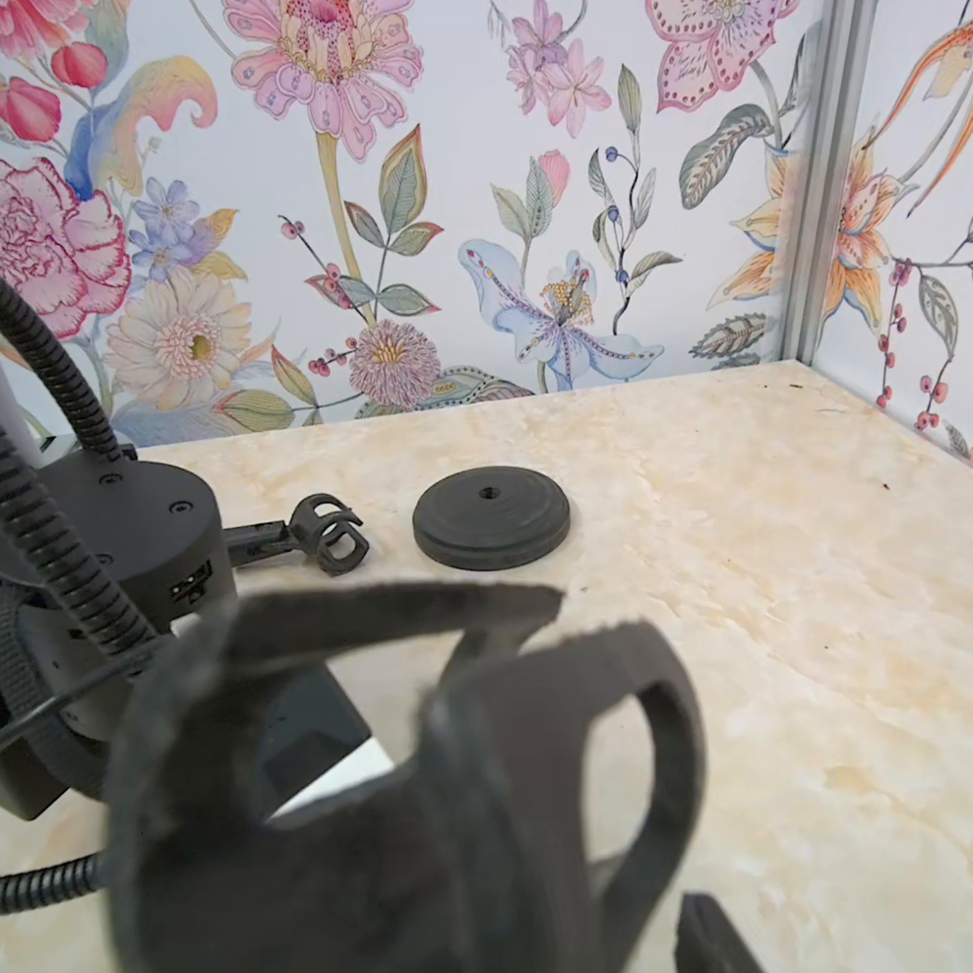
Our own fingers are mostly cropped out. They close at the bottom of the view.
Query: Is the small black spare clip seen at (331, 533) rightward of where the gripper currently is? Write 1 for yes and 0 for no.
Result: 0
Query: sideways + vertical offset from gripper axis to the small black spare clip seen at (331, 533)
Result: 15.6 centimetres to the left, 9.6 centimetres down
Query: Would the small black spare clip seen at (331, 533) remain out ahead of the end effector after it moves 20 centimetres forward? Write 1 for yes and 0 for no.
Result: 1
